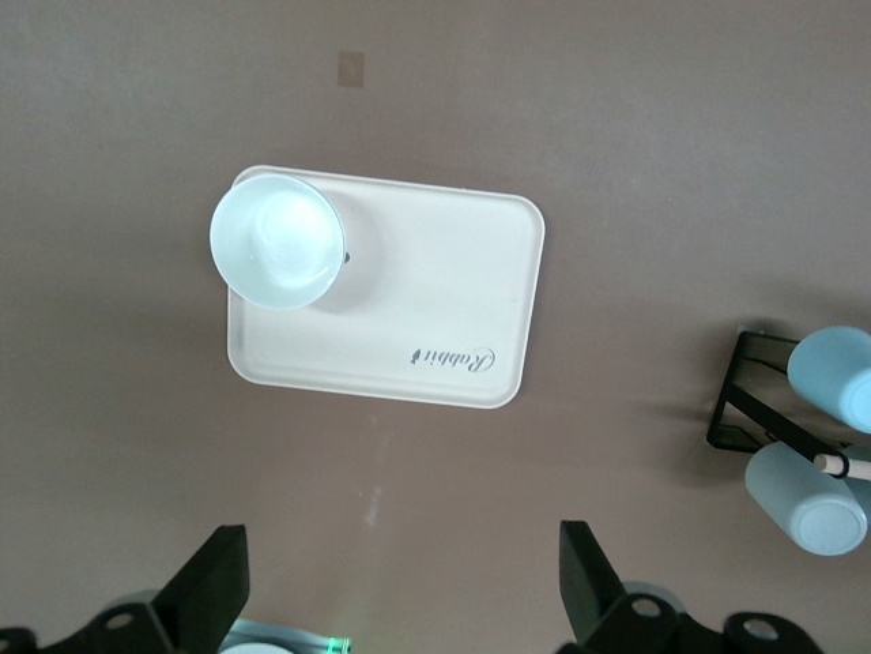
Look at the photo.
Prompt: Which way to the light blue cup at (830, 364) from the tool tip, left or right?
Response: right

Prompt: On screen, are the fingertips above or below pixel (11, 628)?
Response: above

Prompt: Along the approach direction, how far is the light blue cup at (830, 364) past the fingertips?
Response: 26.1 cm

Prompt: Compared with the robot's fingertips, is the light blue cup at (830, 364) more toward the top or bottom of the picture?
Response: top

